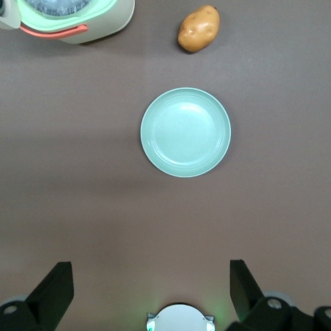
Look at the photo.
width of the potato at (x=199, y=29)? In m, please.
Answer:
0.090 m
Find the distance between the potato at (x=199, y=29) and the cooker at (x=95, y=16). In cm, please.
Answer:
19.5 cm
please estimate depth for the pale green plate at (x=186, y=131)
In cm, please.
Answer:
59.6 cm
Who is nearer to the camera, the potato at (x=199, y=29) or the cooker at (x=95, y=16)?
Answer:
the cooker
